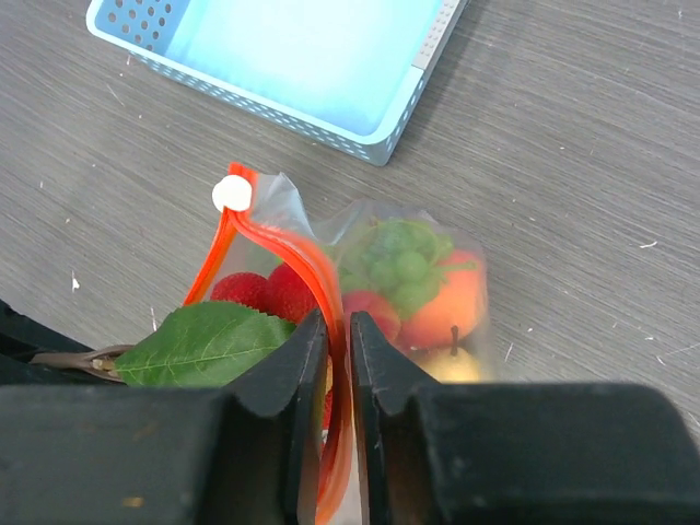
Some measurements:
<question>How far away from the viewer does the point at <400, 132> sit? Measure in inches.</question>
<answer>roughly 14.8in</answer>
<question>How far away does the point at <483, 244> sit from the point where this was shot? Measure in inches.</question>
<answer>roughly 14.2in</answer>
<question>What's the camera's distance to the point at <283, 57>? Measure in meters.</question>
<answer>roughly 0.414m</answer>
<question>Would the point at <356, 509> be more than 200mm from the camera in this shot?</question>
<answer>yep</answer>
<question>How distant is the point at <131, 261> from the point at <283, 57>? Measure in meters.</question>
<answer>roughly 0.254m</answer>
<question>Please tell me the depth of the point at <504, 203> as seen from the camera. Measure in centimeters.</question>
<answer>roughly 36.1cm</answer>
